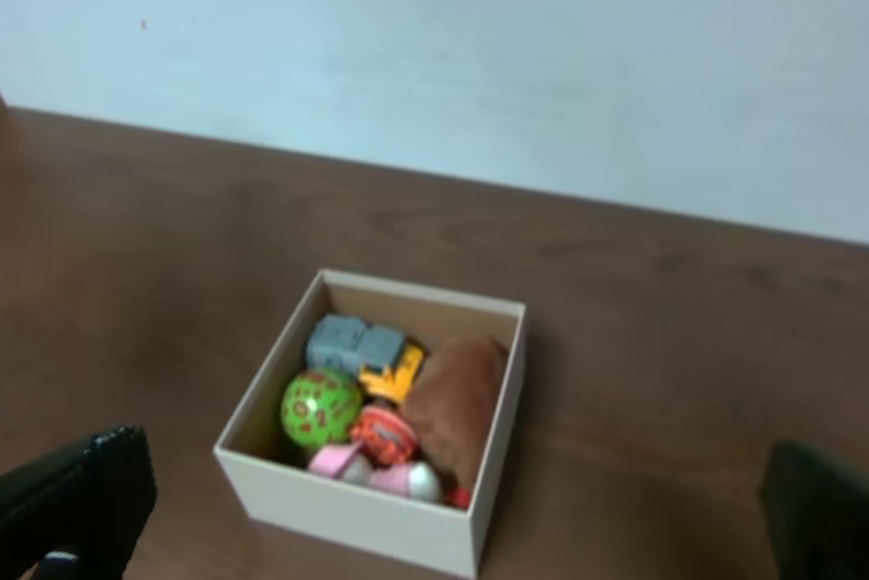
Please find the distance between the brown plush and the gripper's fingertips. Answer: 0.413 m
